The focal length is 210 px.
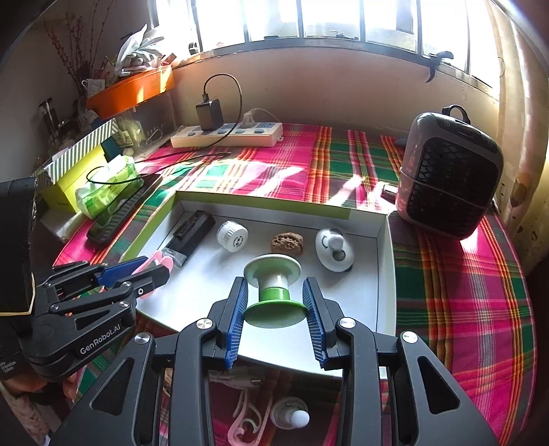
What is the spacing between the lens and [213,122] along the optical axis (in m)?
0.390

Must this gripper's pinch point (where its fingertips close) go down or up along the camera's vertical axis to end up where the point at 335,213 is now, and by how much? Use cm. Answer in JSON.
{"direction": "up", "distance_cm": 5.3}

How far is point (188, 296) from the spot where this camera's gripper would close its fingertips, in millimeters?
97

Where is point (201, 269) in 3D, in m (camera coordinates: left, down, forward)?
(0.071, 0.039, 0.199)

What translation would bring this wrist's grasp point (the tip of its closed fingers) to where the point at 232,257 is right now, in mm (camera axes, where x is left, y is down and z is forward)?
(41, -10, 76)

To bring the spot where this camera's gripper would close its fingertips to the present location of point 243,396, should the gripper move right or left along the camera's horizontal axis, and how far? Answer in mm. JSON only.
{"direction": "left", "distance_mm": 21}

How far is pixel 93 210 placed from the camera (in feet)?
0.878

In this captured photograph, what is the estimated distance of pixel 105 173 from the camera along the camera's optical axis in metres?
0.292

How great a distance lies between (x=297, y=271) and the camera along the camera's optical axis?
112mm

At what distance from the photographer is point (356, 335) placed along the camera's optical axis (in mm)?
69

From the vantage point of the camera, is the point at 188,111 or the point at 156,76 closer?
the point at 156,76

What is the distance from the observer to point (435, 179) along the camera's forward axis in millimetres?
158

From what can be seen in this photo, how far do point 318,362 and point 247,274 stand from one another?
0.292ft

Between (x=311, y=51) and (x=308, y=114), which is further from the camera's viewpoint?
(x=308, y=114)

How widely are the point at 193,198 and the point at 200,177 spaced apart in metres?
0.095

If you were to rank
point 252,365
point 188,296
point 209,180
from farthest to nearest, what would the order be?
1. point 209,180
2. point 188,296
3. point 252,365

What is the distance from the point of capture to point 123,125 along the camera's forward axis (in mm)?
404

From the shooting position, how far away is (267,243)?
0.214 meters

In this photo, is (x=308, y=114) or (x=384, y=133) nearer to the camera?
(x=384, y=133)

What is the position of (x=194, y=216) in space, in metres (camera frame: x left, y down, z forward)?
(0.086, -0.014, 0.221)

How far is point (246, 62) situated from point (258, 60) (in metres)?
0.032

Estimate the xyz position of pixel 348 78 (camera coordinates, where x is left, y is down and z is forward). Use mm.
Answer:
(-169, -341, 361)

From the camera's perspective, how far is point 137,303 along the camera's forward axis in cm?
17.3

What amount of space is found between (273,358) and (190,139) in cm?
43.9

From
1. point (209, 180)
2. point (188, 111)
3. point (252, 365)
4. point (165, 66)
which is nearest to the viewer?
point (252, 365)

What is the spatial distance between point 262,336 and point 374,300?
99 millimetres

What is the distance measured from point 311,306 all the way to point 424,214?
0.181 m
